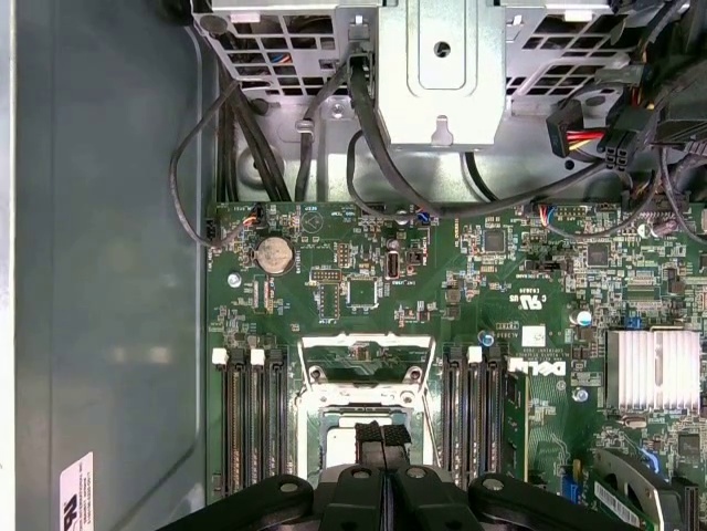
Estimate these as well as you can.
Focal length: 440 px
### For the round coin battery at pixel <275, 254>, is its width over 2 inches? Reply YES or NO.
NO

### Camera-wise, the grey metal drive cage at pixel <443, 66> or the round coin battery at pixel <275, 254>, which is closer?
The grey metal drive cage

